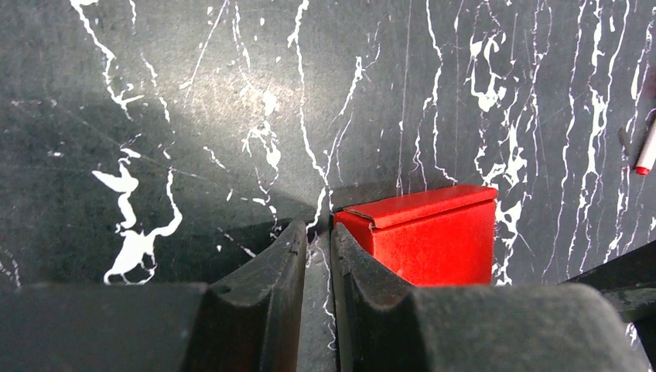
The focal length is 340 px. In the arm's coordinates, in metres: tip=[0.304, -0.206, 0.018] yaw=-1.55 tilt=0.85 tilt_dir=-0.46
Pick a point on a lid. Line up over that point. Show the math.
Lid: at (392, 211)
Spot straight below the gripper: (312, 226)
Offset right in the picture ~ 0.028 m
Offset up in the picture ~ 0.008 m
Picture right, in the arm's axes = (cos(yaw), sin(yaw)) = (cos(-1.55), sin(-1.55)) = (0.021, -1.000)
Picture up, in the arm's axes = (-sin(yaw), cos(yaw)) = (1.000, 0.021)
Move = offset right * picture right + offset up * picture up = 0.028 * (0.021, -1.000) + 0.008 * (1.000, 0.021) = (0.009, -0.028) m
New position = tip + move = (0.304, -0.206) + (0.009, -0.028) = (0.313, -0.234) m
Length of the move = sqrt(0.009**2 + (-0.028)**2) = 0.029 m
Lined up before moving (within 0.02 m)? 0.029 >= 0.02, so no
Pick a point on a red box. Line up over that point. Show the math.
Red box: at (425, 232)
Spot straight below the gripper: (312, 226)
Offset right in the picture ~ 0.043 m
Offset up in the picture ~ -0.002 m
Picture right, in the arm's axes = (cos(yaw), sin(yaw)) = (cos(-1.55), sin(-1.55)) = (0.021, -1.000)
Picture up, in the arm's axes = (-sin(yaw), cos(yaw)) = (1.000, 0.021)
Move = offset right * picture right + offset up * picture up = 0.043 * (0.021, -1.000) + (-0.002) * (1.000, 0.021) = (-0.001, -0.043) m
New position = tip + move = (0.304, -0.206) + (-0.001, -0.043) = (0.303, -0.249) m
Length of the move = sqrt((-0.001)**2 + (-0.043)**2) = 0.043 m
Lined up before moving (within 0.02 m)? 0.043 >= 0.02, so no
